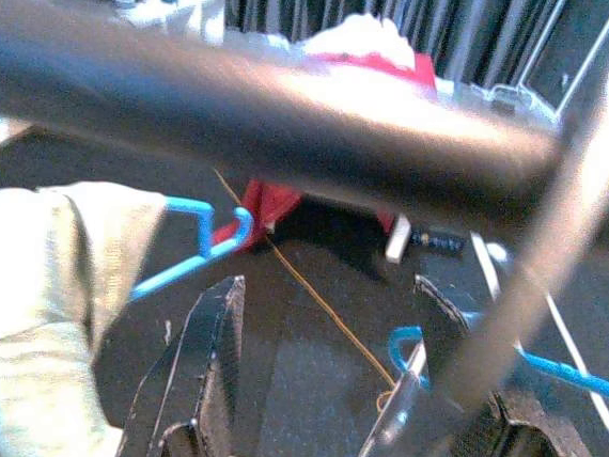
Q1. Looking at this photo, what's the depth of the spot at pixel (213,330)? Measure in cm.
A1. Looks like 8.2 centimeters.

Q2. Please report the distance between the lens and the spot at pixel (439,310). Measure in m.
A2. Roughly 0.097 meters from the viewpoint.

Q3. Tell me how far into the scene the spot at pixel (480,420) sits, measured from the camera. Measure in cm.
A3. Somewhere near 7.4 centimeters.

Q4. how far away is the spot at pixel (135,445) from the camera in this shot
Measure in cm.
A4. Around 6.4 centimeters.

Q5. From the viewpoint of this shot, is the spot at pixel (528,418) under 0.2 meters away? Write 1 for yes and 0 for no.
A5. 1

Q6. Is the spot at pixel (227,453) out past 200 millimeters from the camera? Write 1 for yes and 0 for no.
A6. 0

